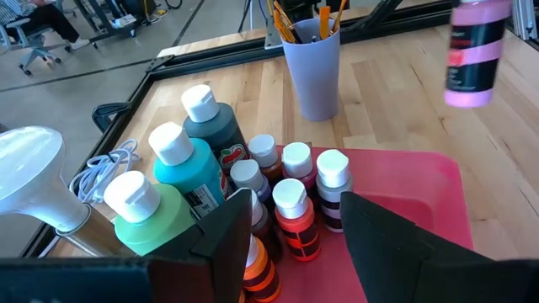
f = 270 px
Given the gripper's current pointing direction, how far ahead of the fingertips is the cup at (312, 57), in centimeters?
Roughly 27 centimeters.

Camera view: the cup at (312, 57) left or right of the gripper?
I'd say right.

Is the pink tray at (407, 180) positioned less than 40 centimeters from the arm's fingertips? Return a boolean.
True

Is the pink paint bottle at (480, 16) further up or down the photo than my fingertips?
In the photo, the pink paint bottle at (480, 16) appears further up.

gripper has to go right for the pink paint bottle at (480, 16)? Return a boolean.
True

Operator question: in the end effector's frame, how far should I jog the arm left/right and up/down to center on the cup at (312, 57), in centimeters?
The alignment correction needed for the cup at (312, 57) in the end effector's frame is 4 centimeters right and 5 centimeters up.

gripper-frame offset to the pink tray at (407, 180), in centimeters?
It's 13 centimeters right, 7 centimeters down and 16 centimeters forward.

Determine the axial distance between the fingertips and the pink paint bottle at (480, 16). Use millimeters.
Estimated 106 millimeters.

